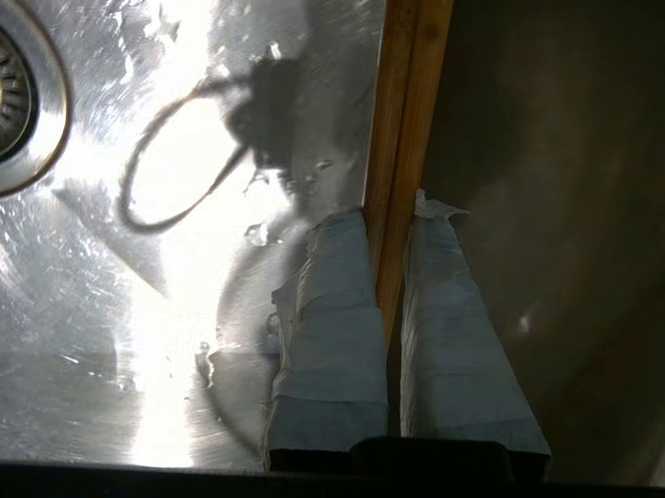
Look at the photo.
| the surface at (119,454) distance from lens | 327 mm |
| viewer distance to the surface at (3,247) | 267 mm |
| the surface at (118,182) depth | 266 mm |
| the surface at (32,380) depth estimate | 292 mm |
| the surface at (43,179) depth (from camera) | 259 mm |
